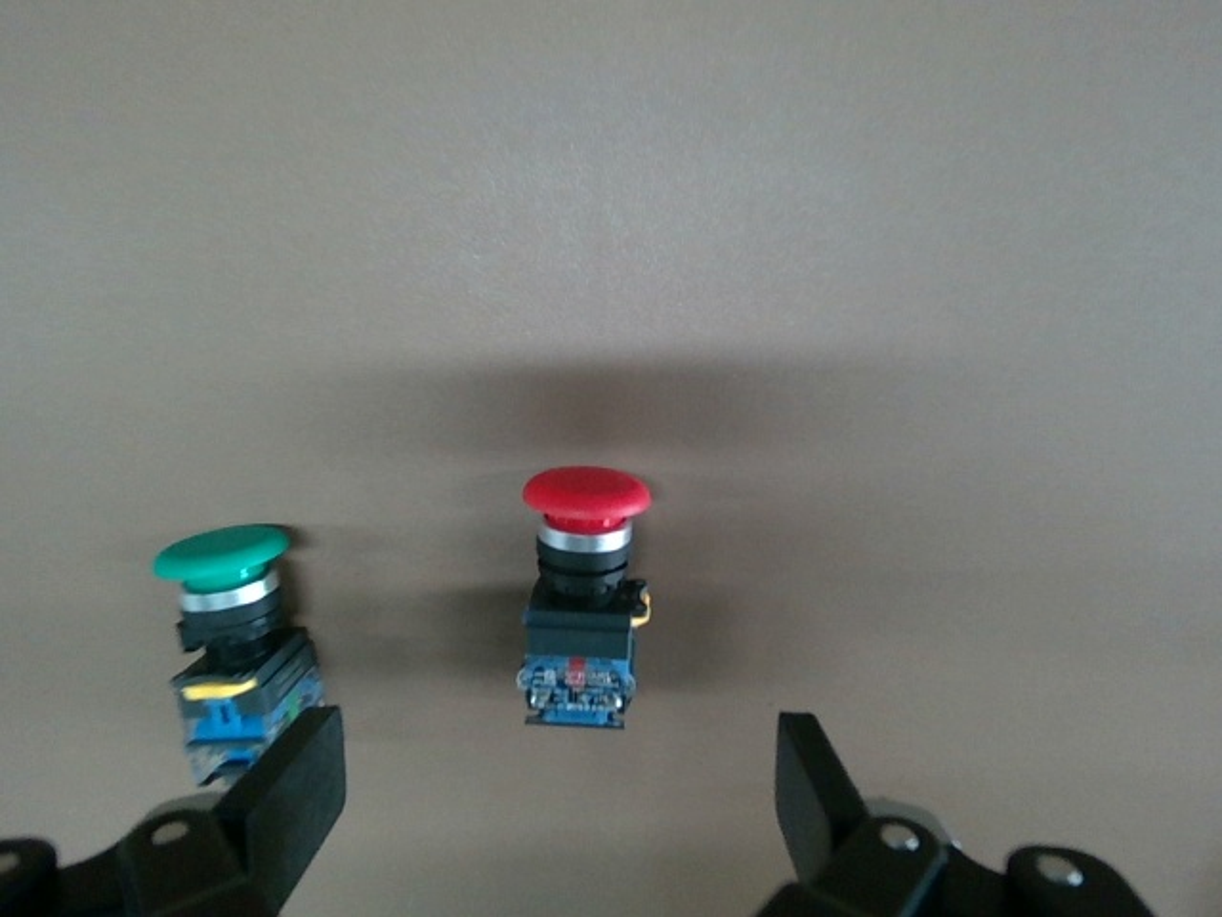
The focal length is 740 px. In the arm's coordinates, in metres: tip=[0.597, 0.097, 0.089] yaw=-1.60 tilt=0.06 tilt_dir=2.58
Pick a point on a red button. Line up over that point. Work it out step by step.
Red button: at (589, 583)
Where the gripper would land: (584, 621)
Error right in the image ≈ 0.002 m
Error up in the image ≈ 0.012 m
Image right, in the arm's axes = (cos(yaw), sin(yaw)) = (cos(-1.60), sin(-1.60)) = (-0.029, -1.000)
Image up, in the arm's axes = (-sin(yaw), cos(yaw)) = (1.000, -0.029)
Move = error right × image right + error up × image up = 0.002 × (-0.029, -1.000) + 0.012 × (1.000, -0.029) = (0.012, -0.002) m
Target = tip + move = (0.597, 0.097) + (0.012, -0.002) = (0.609, 0.095) m
Distance to move = √(0.012² + (-0.002)²) = 0.012 m
Lined up to begin with (within 0.02 m)? 0.012 < 0.02, so yes
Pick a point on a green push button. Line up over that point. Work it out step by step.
Green push button: at (230, 631)
Where the gripper would land: (584, 621)
Error right in the image ≈ -0.111 m
Error up in the image ≈ -0.003 m
Image right, in the arm's axes = (cos(yaw), sin(yaw)) = (cos(-1.60), sin(-1.60)) = (-0.029, -1.000)
Image up, in the arm's axes = (-sin(yaw), cos(yaw)) = (1.000, -0.029)
Move = error right × image right + error up × image up = -0.111 × (-0.029, -1.000) + (-0.003) × (1.000, -0.029) = (0.000, 0.111) m
Target = tip + move = (0.597, 0.097) + (0.000, 0.111) = (0.597, 0.208) m
Distance to move = √(0.000² + 0.111²) = 0.111 m
Lined up to begin with (within 0.02 m)? 0.111 ≥ 0.02, so no
